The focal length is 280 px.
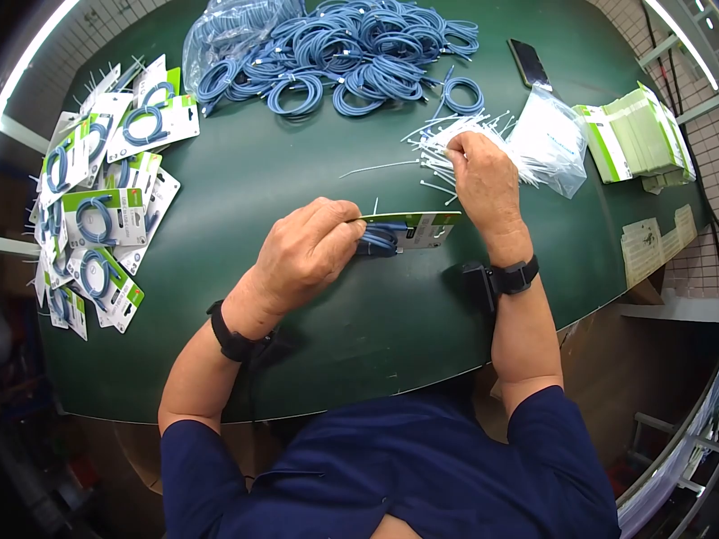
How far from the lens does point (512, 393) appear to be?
31.1cm

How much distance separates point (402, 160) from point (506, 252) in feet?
0.66

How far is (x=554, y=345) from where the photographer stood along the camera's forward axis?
28.7cm

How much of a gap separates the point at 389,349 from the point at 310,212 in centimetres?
21.6

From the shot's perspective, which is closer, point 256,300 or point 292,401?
point 256,300

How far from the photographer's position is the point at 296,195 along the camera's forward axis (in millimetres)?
374

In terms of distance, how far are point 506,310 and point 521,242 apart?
9.0cm

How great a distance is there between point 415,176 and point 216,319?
32.1cm

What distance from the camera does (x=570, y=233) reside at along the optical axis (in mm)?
373

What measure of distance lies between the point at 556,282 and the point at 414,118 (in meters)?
0.36

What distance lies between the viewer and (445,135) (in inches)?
14.75

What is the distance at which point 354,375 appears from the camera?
0.36m

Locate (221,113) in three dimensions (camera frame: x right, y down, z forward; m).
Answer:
(-0.246, -0.270, 0.382)

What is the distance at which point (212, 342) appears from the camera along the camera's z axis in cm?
26.6

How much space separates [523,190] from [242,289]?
42.8 centimetres

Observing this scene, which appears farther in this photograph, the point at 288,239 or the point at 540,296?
the point at 540,296

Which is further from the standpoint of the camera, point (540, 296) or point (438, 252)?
point (438, 252)

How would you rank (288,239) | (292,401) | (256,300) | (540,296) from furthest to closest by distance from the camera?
1. (292,401)
2. (540,296)
3. (256,300)
4. (288,239)

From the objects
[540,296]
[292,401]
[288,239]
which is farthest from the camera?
[292,401]

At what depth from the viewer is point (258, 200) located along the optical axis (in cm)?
37.5

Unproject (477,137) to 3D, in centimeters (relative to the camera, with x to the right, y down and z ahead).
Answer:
(13.9, -15.8, 27.9)

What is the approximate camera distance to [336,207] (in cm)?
23.4

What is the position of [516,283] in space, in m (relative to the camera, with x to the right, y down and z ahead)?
(0.187, 0.018, 0.291)
